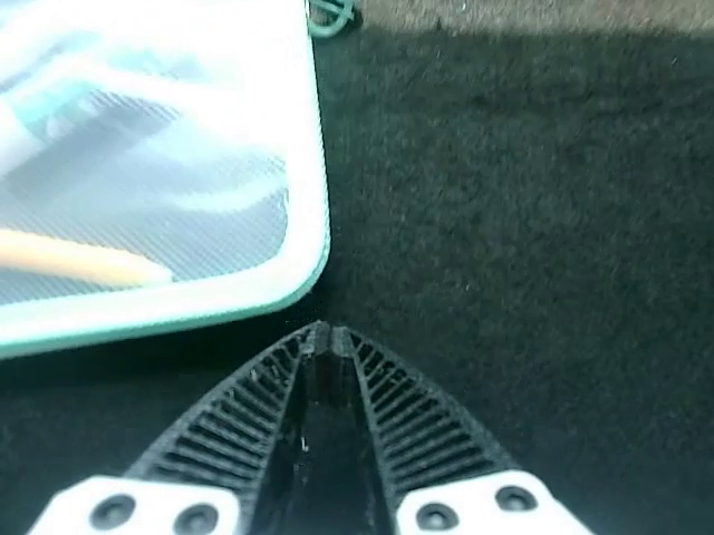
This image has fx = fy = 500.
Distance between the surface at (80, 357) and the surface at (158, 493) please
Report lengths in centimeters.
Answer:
Roughly 11.9 cm.
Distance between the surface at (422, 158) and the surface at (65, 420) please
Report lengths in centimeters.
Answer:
Roughly 15.3 cm.
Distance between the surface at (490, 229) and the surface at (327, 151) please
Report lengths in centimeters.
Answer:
Roughly 6.9 cm.
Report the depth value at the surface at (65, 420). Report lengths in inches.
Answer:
Roughly 6.5 in.
